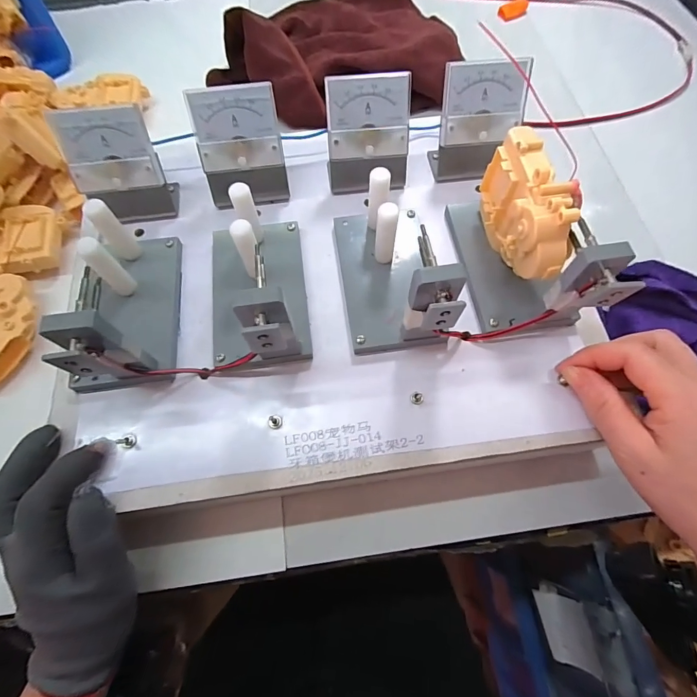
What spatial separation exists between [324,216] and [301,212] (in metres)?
0.021

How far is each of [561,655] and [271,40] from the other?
2.583 ft

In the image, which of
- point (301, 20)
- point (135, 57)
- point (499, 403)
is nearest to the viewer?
point (499, 403)

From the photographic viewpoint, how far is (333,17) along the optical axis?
1.608 ft

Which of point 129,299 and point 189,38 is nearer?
point 129,299

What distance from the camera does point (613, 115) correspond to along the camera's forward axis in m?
0.467

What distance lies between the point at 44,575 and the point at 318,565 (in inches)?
6.75

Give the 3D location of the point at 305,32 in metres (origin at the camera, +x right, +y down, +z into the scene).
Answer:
(-0.053, -0.389, 0.477)

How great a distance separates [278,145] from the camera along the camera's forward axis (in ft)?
0.985

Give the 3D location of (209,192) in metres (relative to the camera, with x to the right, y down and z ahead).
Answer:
(-0.115, -0.130, 0.321)

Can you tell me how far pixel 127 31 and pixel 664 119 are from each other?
72.7 centimetres

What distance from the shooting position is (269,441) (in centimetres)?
25.3

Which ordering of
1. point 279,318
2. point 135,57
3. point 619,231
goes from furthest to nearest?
point 135,57
point 619,231
point 279,318

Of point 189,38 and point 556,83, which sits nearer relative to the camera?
point 556,83

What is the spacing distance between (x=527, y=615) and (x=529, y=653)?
1.78 inches

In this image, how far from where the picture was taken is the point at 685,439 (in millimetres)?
213

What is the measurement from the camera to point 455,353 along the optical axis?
27.9 cm

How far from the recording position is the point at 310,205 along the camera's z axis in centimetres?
33.5

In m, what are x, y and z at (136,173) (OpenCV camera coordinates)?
(-0.163, -0.135, 0.298)

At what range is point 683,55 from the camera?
1.666 ft

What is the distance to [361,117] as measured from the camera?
301 millimetres

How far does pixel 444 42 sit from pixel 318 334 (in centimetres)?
42.2

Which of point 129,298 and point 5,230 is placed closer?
point 129,298
